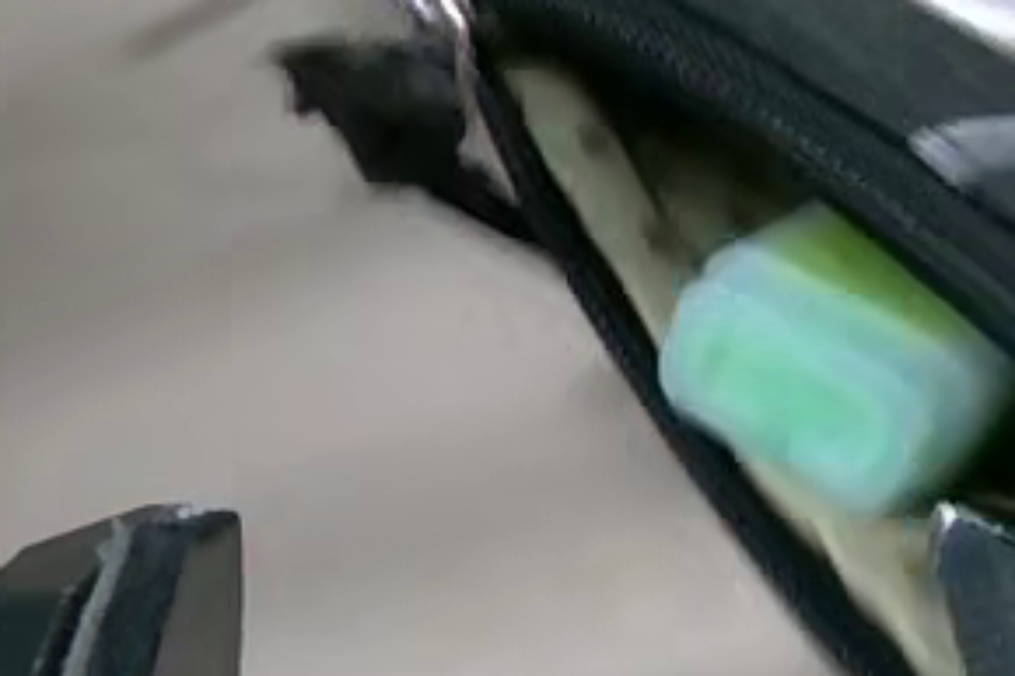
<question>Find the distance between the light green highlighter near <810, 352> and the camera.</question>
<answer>Approx. 10.6 centimetres</answer>
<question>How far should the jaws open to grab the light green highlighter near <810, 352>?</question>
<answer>Approx. 2.5 centimetres</answer>
